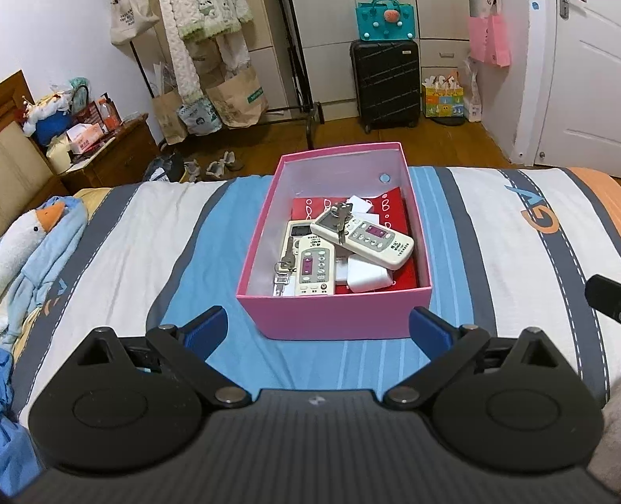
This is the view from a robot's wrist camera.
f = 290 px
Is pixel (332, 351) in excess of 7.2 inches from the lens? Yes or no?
Yes
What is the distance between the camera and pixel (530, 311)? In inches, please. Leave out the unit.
10.5
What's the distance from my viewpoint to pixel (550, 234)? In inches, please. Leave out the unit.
13.3
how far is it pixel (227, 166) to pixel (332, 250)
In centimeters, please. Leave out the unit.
132.9
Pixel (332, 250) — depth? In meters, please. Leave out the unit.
0.332
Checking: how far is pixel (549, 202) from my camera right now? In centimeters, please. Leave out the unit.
38.9
